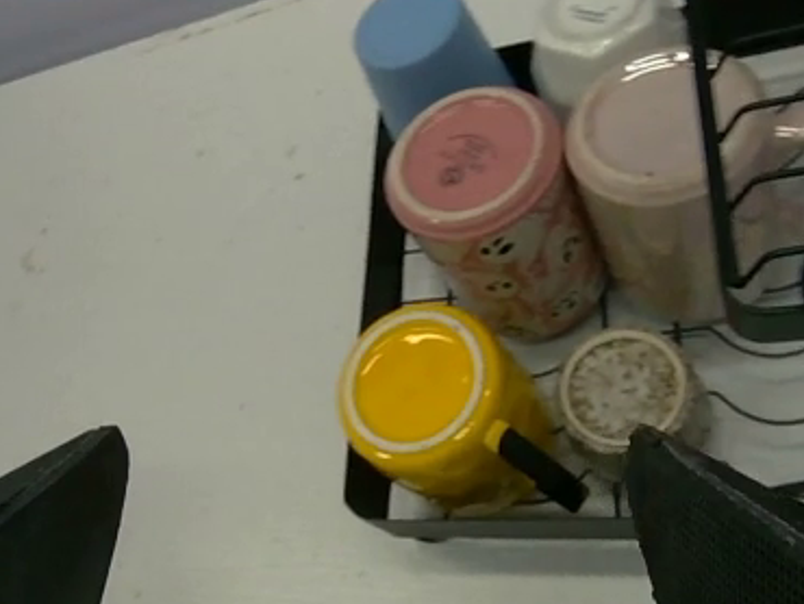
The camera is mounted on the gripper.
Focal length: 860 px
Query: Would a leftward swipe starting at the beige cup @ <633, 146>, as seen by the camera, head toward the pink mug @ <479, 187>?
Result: yes
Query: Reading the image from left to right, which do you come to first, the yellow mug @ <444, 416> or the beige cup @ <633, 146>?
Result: the yellow mug
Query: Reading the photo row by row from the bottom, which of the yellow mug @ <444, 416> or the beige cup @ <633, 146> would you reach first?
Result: the yellow mug
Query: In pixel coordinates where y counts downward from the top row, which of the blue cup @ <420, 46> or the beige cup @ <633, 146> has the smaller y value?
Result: the blue cup
